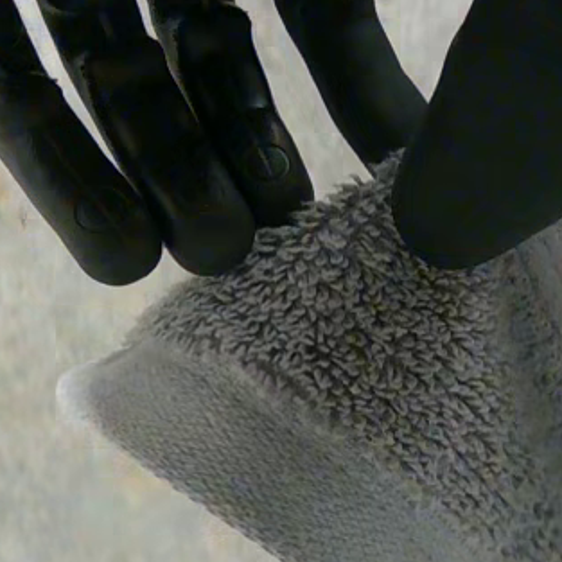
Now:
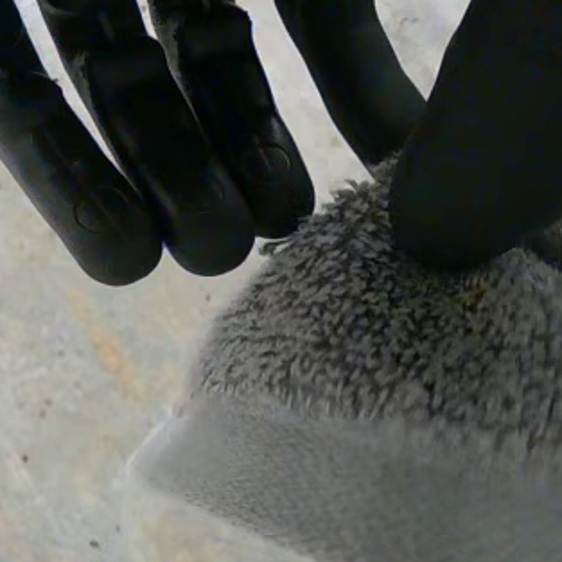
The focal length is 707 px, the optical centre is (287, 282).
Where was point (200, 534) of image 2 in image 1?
out of view
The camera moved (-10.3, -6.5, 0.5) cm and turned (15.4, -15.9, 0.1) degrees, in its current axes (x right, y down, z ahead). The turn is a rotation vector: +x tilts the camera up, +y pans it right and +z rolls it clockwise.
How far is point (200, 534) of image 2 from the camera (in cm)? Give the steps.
In image 1: out of view, so can't triangulate
Estimated depth ~ 56.7 cm
